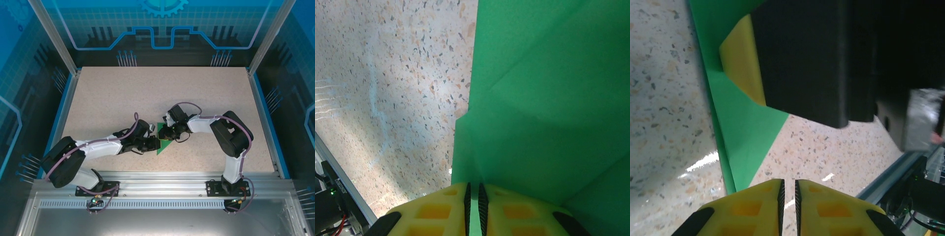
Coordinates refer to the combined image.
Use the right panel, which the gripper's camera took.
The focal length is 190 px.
Operator: What lateral correction lines the TCP up with the paper at 745,133, in cm? Format: JSON Positive means left.
Robot: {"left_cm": 2.9}
Operator: By how much, and which way, is the rail at 895,177 off to the side of the gripper, in cm? Format: JSON Count left as positive.
Robot: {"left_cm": -18.6}
Operator: How big a vertical shift, in the end effector's frame, aims the gripper at the paper at 745,133, in cm? Format: JSON Count down as positive.
Robot: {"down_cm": -0.8}
Operator: From where this photo was taken, how far away is the rail at 895,177, in cm? Format: JSON
Robot: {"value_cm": 33.3}
